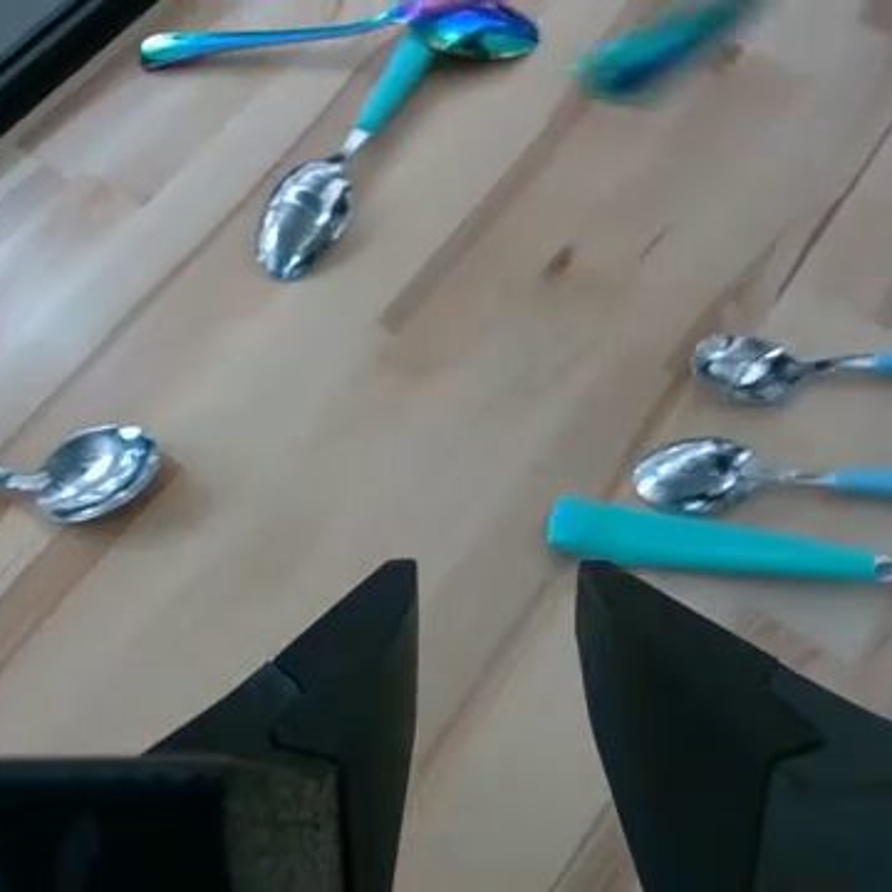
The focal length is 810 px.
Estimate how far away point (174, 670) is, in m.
0.29
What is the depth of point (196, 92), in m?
0.40
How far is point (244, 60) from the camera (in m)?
0.41
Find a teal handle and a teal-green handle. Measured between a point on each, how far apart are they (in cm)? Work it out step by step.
Teal handle: at (598, 531), depth ≈ 28.4 cm
Teal-green handle: at (410, 63), depth ≈ 38.7 cm
Difference across the image ≈ 22.7 cm
Depth difference = 38.7 − 28.4 = 10.3 cm
Straight-line distance = √(difference across the image² + depth difference²) = √(22.7² + 10.3²) = 24.9 cm
